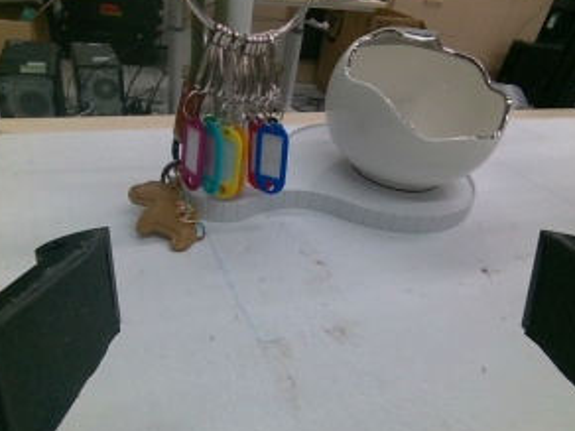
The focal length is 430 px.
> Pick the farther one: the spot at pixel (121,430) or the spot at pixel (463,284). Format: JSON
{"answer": "spot at pixel (463,284)"}
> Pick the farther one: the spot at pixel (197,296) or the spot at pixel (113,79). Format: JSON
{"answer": "spot at pixel (113,79)"}
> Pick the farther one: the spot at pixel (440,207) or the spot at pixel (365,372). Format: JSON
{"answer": "spot at pixel (440,207)"}
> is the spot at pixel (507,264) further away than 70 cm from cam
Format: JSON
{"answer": false}
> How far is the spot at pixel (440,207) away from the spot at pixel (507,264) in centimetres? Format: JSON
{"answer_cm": 6.1}
